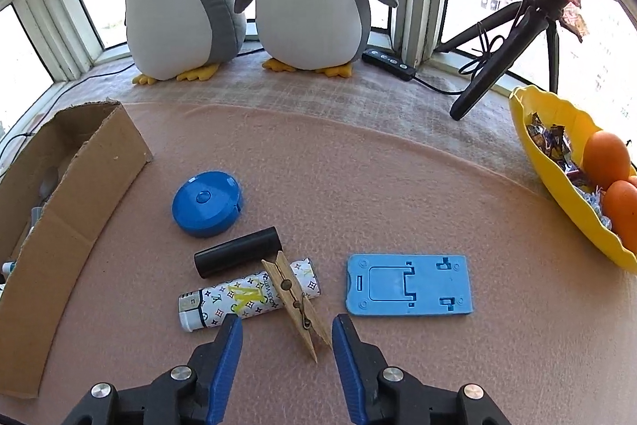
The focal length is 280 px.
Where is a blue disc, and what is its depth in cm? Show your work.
Location: (209, 202)
Edge pixels: (182, 229), (233, 178)
Size in the image = √((233 − 182)² + (229 − 178)²) = 72 px
Real size ≈ 4.9 cm
Distance from the camera = focal length × real size / size in the image = 280 × 4.9 / 72 = 19.1 cm
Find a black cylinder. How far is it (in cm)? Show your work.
Location: (253, 246)
Edge pixels: (196, 266), (279, 238)
Size in the image = √((279 − 196)² + (266 − 238)²) = 88 px
Real size ≈ 5.1 cm
Distance from the camera = focal length × real size / size in the image = 280 × 5.1 / 88 = 16.2 cm
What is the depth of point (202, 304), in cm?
15.0
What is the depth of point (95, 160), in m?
0.163
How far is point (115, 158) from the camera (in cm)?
18.2
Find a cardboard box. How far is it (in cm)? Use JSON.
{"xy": [97, 149], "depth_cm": 16.1}
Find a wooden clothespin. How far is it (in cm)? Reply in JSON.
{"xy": [301, 309], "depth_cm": 13.6}
